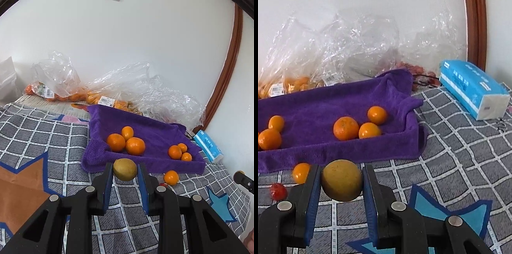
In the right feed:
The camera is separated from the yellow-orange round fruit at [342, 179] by 4.0 in.
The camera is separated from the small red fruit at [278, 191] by 8.2 in.
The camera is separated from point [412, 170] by 10.1 in.
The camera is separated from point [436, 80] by 18.9 in.
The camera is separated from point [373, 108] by 13.1 in.
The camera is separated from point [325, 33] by 18.0 in.
